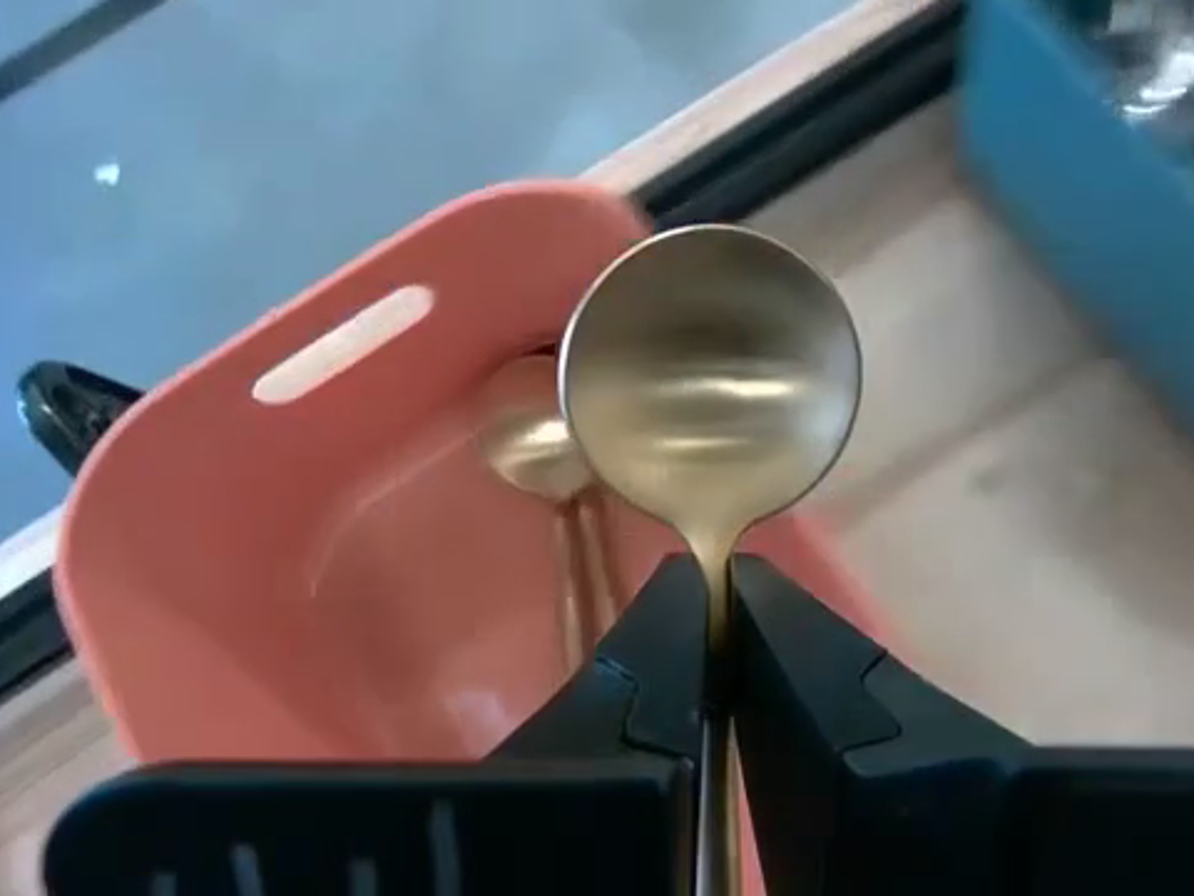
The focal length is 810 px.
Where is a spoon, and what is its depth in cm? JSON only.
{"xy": [710, 364], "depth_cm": 10.2}
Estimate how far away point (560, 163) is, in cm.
117.0
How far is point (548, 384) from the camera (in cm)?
21.7
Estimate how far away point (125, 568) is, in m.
0.170
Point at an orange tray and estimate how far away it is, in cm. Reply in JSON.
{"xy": [304, 571], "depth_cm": 22.7}
